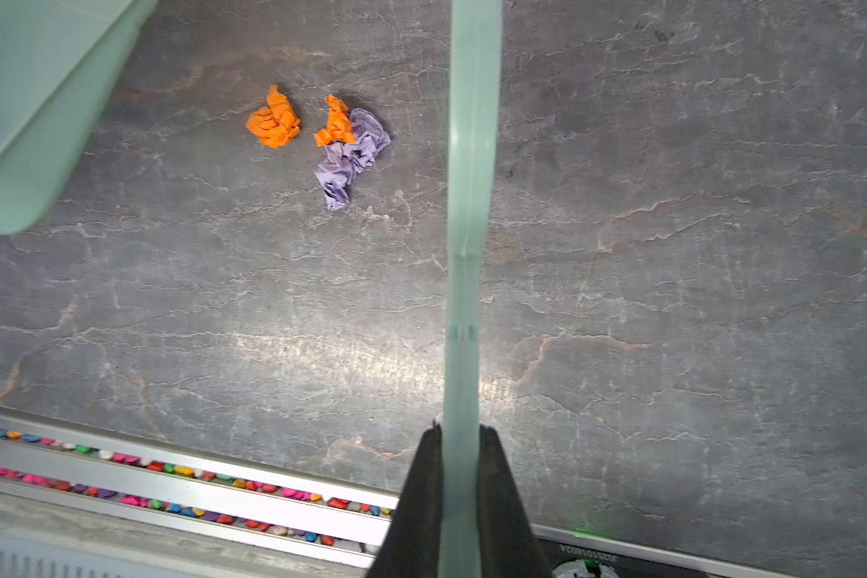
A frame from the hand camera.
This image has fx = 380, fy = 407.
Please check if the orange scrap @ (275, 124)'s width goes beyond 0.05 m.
no

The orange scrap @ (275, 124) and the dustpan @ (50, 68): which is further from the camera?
the orange scrap

